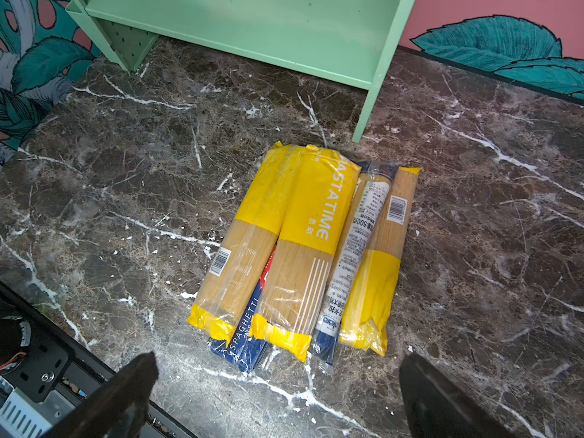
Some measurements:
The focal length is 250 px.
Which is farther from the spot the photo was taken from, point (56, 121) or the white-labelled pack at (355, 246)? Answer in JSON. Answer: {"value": "point (56, 121)"}
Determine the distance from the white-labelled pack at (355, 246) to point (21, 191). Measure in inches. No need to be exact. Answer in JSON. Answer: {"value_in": 24}
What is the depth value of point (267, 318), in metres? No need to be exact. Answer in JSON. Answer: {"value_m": 0.30}
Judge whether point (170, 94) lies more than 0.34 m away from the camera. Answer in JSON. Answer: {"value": true}
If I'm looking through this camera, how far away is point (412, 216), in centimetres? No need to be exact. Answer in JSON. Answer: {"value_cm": 40}
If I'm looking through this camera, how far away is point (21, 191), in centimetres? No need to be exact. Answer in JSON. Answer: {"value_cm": 44}
